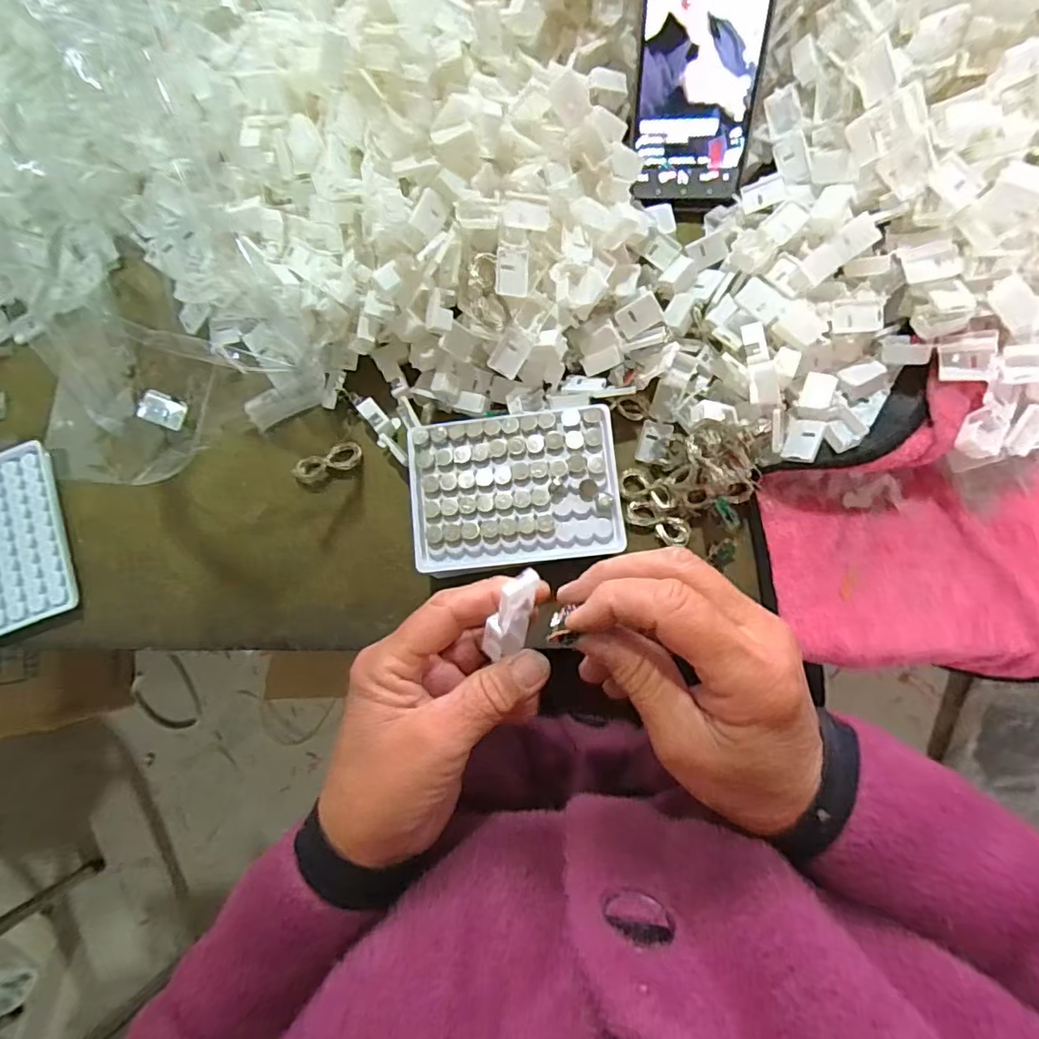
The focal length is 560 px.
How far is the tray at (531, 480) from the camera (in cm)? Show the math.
Opposite edges: (410, 504), (619, 477)
Physical size ≈ 13.3 cm
Size in the image = √((619 - 410)² + (504 - 477)²) = 211 px
Depth = focal length × physical size / size in the image = 560 × 13.3 / 211 = 35.3 cm
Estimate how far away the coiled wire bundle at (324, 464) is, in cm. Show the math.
Opposite edges: (295, 479), (362, 451)
Physical size ≈ 5.2 cm
Size in the image = √((362 - 295)² + (479 - 451)²) = 73 px
Depth = focal length × physical size / size in the image = 560 × 5.2 / 73 = 39.9 cm
